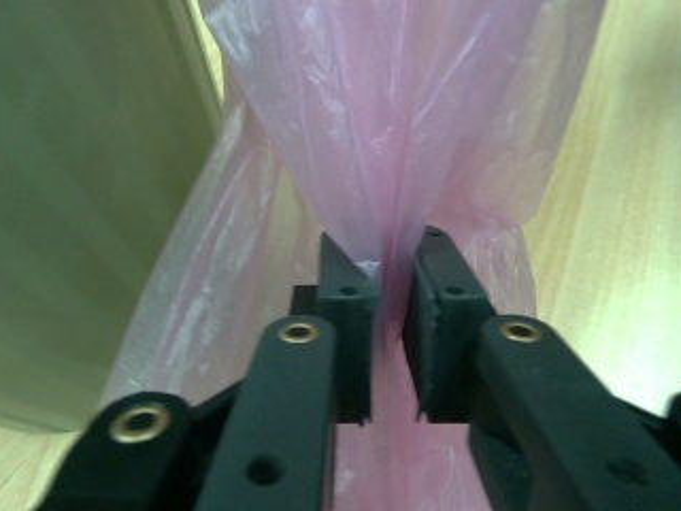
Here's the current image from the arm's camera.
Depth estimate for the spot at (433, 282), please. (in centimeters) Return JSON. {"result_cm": 8.4}
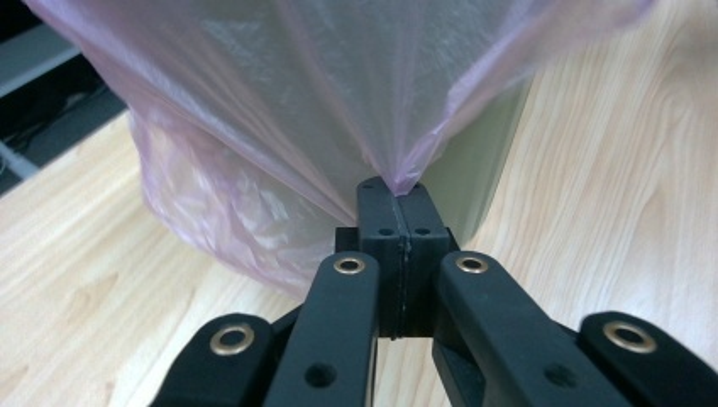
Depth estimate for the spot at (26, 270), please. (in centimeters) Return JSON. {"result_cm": 26.4}
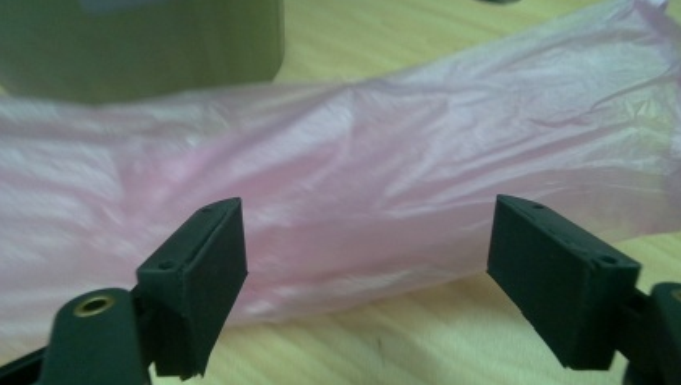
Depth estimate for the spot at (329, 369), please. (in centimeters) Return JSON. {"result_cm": 12.5}
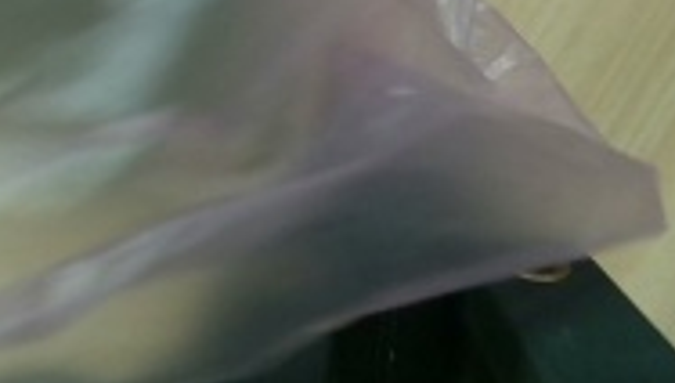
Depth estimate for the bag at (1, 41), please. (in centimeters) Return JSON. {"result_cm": 11.6}
